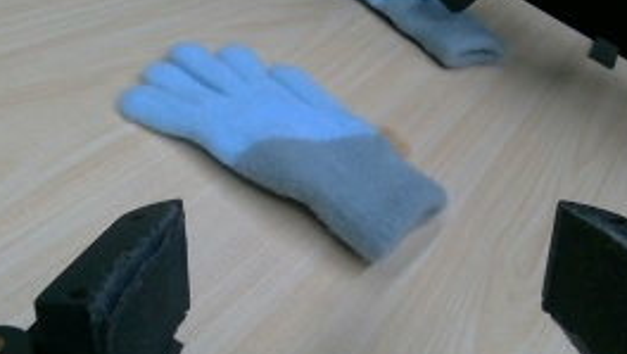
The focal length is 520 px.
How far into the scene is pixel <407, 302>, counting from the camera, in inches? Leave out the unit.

7.2

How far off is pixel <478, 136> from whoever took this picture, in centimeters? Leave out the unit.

27.4

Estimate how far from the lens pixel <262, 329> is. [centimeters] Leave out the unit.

16.0

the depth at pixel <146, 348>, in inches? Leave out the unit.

3.1

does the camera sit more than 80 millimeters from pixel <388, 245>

yep

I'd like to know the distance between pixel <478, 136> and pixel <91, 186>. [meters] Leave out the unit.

0.192

